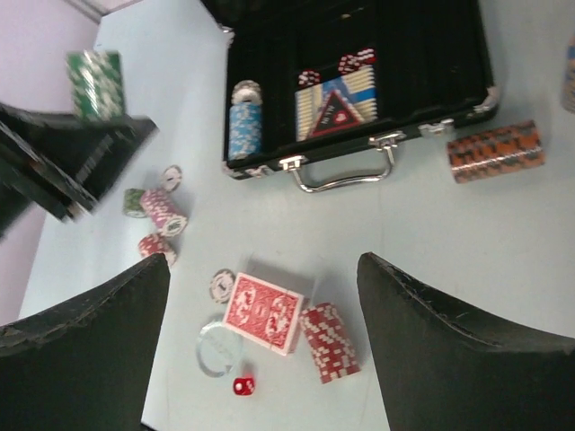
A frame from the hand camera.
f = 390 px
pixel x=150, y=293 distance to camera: 12.3 centimeters
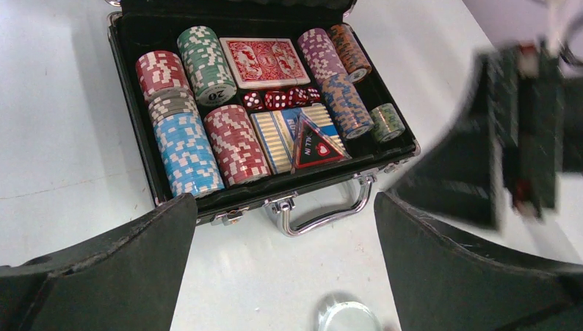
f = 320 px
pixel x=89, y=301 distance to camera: 7.0 centimeters
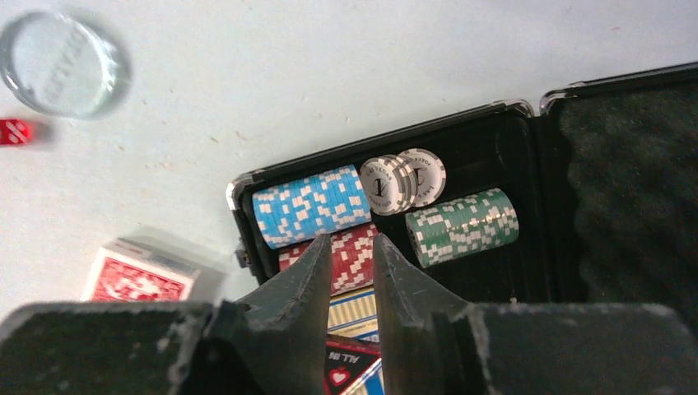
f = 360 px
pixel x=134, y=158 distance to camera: 24.6 centimeters
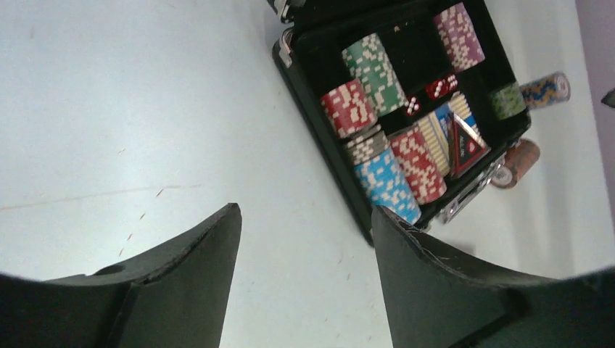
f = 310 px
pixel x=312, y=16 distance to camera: 25.0 centimeters
